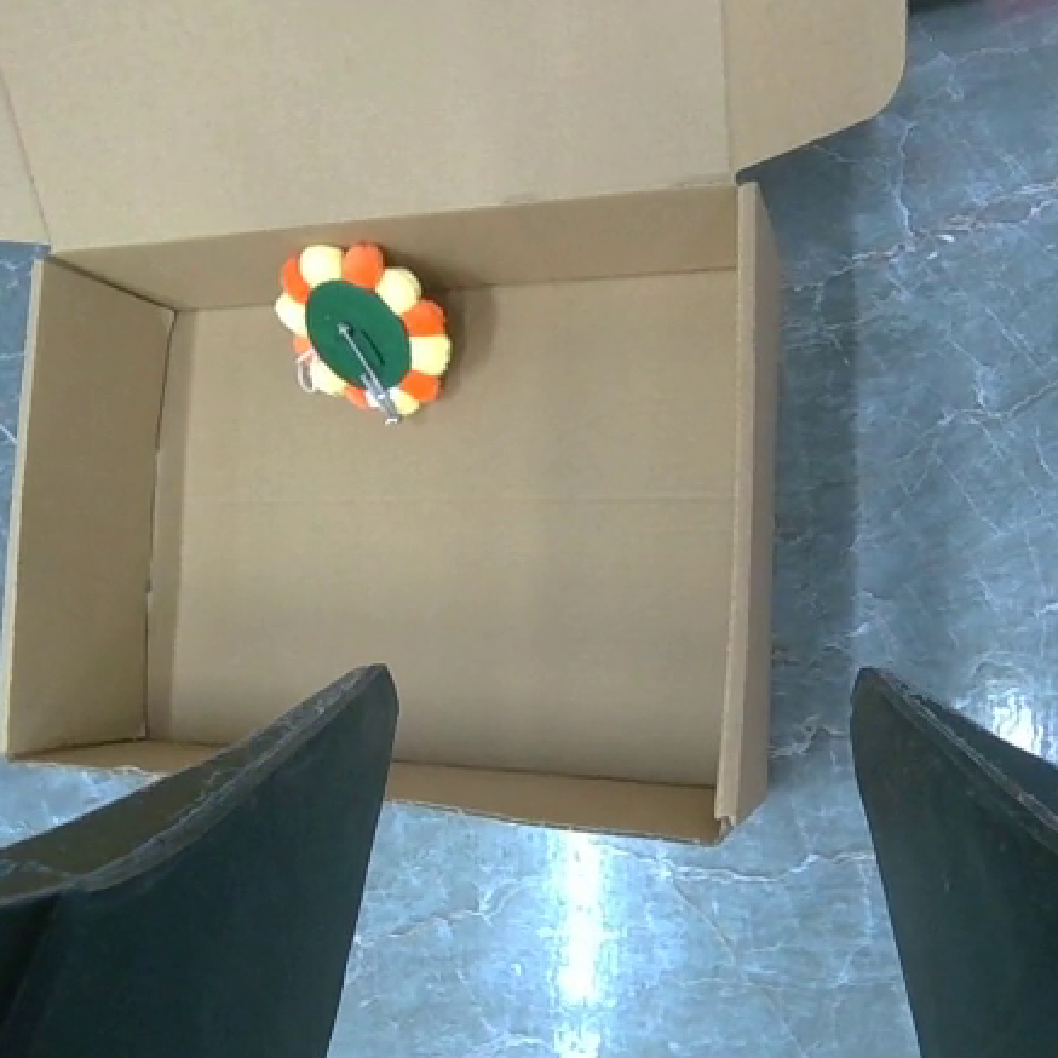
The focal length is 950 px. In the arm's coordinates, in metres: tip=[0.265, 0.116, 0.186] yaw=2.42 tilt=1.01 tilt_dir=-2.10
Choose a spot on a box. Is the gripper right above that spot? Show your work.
Box: at (548, 548)
Spot straight below the gripper: (749, 678)
Offset right in the image ≈ -0.080 m
Offset up in the image ≈ 0.045 m
Image right, in the arm's axes = (cos(yaw), sin(yaw)) = (cos(2.42), sin(2.42)) = (-0.751, 0.661)
Image up, in the arm's axes = (-sin(yaw), cos(yaw)) = (-0.661, -0.751)
Move = offset right * image right + offset up * image up = -0.080 * (-0.751, 0.661) + 0.045 * (-0.661, -0.751) = (0.030, -0.087) m
Goal = tip + move = (0.265, 0.116) + (0.030, -0.087) = (0.295, 0.029) m
Length of the move = sqrt(0.030^2 + (-0.087)^2) = 0.092 m
Lined up (within 0.02 m)? 0.092 >= 0.02, so no
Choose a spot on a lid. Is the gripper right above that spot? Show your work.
Lid: at (165, 105)
Spot straight below the gripper: (749, 678)
Offset right in the image ≈ -0.171 m
Offset up in the image ≈ 0.177 m
Image right, in the arm's axes = (cos(yaw), sin(yaw)) = (cos(2.42), sin(2.42)) = (-0.751, 0.661)
Image up, in the arm's axes = (-sin(yaw), cos(yaw)) = (-0.661, -0.751)
Move = offset right * image right + offset up * image up = -0.171 * (-0.751, 0.661) + 0.177 * (-0.661, -0.751) = (0.011, -0.246) m
Goal = tip + move = (0.265, 0.116) + (0.011, -0.246) = (0.276, -0.130) m
Length of the move = sqrt(0.011^2 + (-0.246)^2) = 0.246 m
Lined up (within 0.02 m)? 0.246 >= 0.02, so no
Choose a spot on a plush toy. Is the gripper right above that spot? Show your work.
Plush toy: at (371, 342)
Spot straight below the gripper: (749, 678)
Offset right in the image ≈ -0.135 m
Offset up in the image ≈ 0.117 m
Image right, in the arm's axes = (cos(yaw), sin(yaw)) = (cos(2.42), sin(2.42)) = (-0.751, 0.661)
Image up, in the arm's axes = (-sin(yaw), cos(yaw)) = (-0.661, -0.751)
Move = offset right * image right + offset up * image up = -0.135 * (-0.751, 0.661) + 0.117 * (-0.661, -0.751) = (0.024, -0.177) m
Goal = tip + move = (0.265, 0.116) + (0.024, -0.177) = (0.289, -0.061) m
Length of the move = sqrt(0.024^2 + (-0.177)^2) = 0.179 m
Lined up (within 0.02 m)? 0.179 >= 0.02, so no
